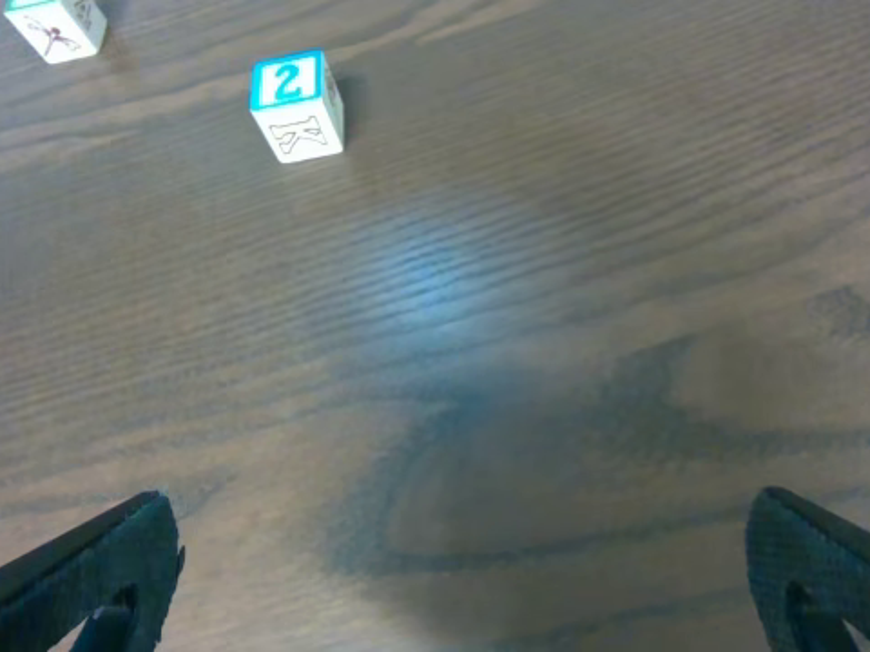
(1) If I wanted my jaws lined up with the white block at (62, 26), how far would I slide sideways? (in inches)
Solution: 7.9 in left.
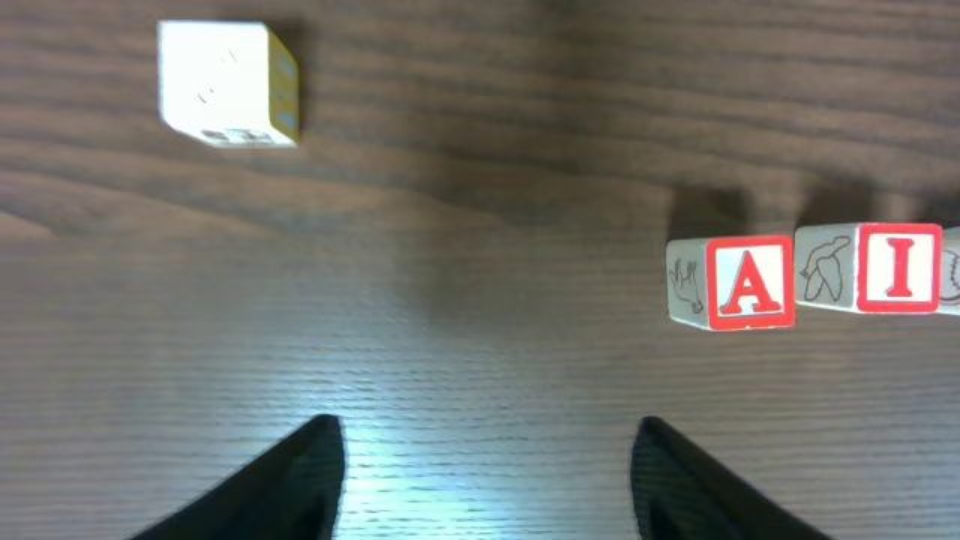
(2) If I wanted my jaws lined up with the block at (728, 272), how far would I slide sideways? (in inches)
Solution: 3.1 in right.
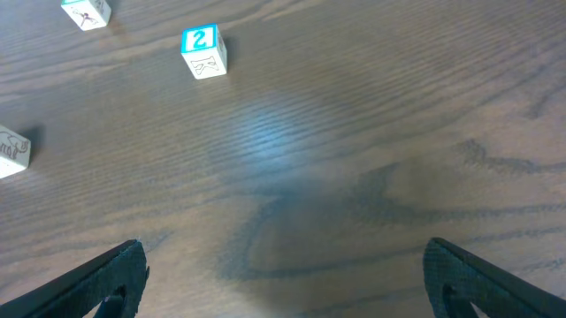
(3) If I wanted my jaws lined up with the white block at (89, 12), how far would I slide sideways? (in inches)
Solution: 7.9 in left.
